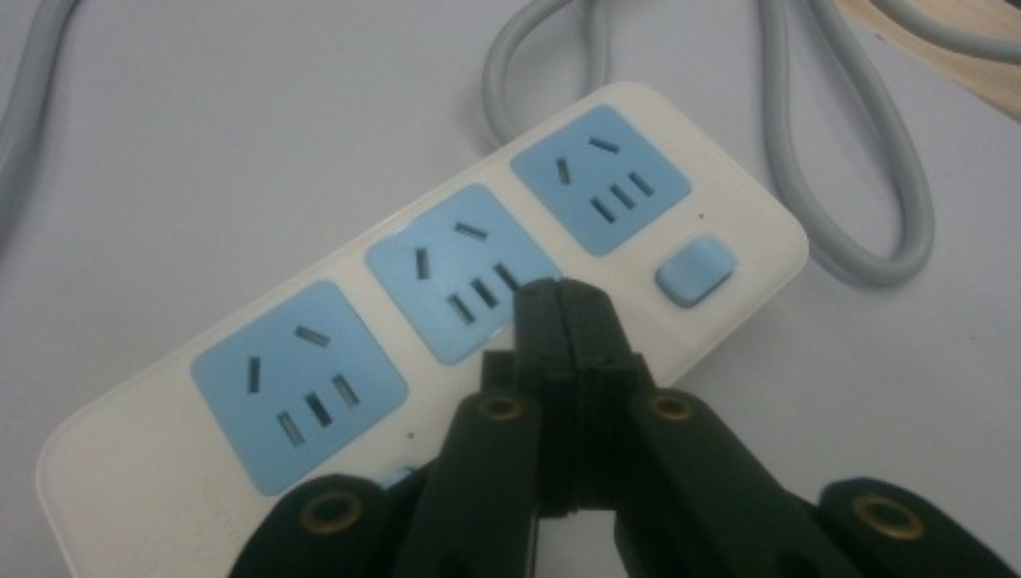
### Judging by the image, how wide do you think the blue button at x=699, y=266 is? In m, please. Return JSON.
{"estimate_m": 0.011}

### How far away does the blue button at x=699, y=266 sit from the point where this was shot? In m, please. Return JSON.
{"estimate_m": 0.120}

